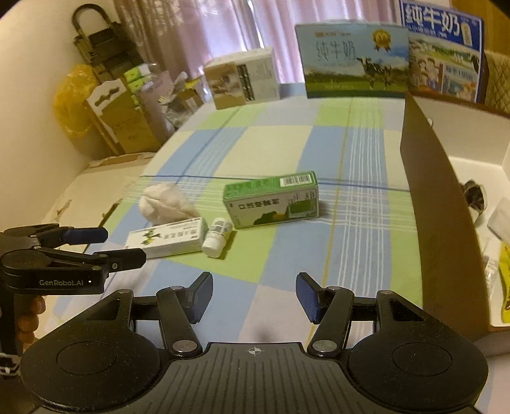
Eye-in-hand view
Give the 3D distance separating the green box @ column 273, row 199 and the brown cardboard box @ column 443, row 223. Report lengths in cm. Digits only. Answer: 18.9
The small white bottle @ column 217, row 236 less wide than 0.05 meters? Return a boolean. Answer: true
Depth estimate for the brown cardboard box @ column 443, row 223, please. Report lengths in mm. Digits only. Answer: 167
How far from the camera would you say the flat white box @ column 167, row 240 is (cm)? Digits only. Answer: 30.0
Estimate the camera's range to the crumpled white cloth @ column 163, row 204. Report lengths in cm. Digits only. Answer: 30.1
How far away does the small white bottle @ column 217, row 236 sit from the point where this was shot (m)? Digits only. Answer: 0.288
